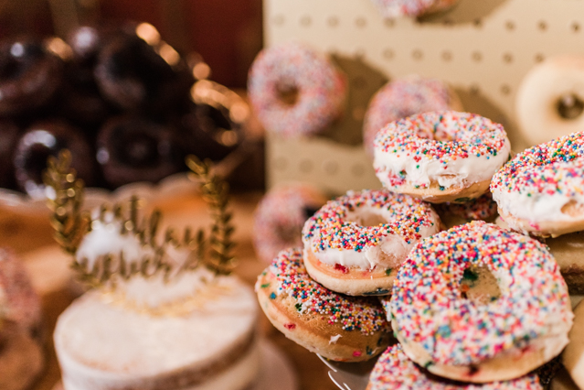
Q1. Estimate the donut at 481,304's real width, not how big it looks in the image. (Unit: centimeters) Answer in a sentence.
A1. The donut at 481,304 measures 8.3 cm across.

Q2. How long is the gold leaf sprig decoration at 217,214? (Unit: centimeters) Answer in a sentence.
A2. Tip to tip, the gold leaf sprig decoration at 217,214 measures about 8.5 cm.

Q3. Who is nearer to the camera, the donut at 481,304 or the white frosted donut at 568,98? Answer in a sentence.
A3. Looking at the donut at 481,304 and the white frosted donut at 568,98, what sits nearer the lens is the donut.

